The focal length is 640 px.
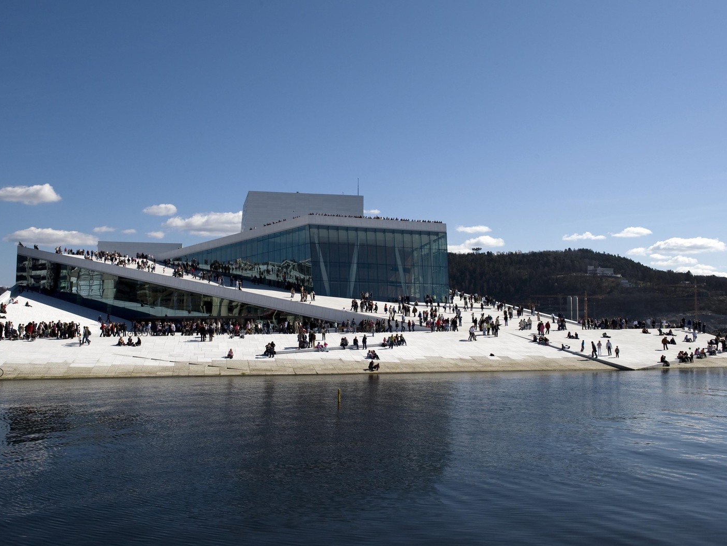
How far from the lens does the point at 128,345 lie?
123 feet

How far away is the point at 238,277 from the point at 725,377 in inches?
1630

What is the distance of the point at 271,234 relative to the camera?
61.1m

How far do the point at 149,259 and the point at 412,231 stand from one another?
27220 millimetres

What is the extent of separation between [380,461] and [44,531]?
25.1 ft

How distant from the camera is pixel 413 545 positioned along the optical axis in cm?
1036

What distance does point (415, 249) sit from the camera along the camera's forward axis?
60437 mm

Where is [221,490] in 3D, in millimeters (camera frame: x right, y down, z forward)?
(-2977, 4557, 13349)

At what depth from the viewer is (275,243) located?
60.4 m

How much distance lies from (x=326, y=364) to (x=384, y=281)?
2281 centimetres

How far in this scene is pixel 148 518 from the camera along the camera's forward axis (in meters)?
11.6

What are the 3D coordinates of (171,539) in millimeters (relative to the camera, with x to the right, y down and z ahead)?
(-3189, 4412, 10533)

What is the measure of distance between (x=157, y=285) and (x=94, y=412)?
33942 mm

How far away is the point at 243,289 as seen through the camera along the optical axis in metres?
53.0

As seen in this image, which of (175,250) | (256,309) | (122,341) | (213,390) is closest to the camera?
(213,390)

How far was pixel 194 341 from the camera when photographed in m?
39.7

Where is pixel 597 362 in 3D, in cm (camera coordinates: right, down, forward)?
(1455, 555, 3980)

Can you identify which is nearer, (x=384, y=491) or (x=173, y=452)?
(x=384, y=491)

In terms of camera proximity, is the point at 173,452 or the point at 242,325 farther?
the point at 242,325

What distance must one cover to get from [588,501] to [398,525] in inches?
162

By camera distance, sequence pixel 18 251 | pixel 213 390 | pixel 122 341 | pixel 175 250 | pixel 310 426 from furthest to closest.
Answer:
pixel 175 250, pixel 18 251, pixel 122 341, pixel 213 390, pixel 310 426

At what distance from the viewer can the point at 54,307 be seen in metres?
53.6

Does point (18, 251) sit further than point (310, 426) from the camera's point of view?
Yes
